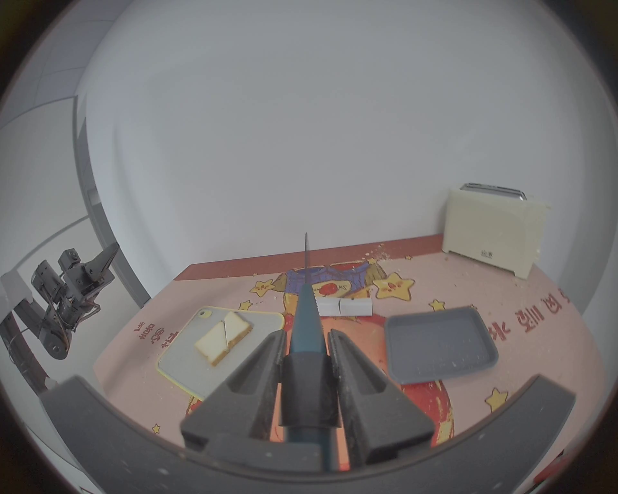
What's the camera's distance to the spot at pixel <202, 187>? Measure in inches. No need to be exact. It's about 19 in away.
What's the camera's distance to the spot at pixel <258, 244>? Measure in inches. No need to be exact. It's about 22 in away.
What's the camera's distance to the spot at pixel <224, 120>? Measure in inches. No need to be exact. It's about 15 in away.
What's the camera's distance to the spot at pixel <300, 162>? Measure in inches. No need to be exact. It's about 16 in away.
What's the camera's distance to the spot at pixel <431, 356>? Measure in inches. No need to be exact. It's about 6 in away.
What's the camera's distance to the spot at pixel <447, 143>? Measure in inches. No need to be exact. It's about 12 in away.
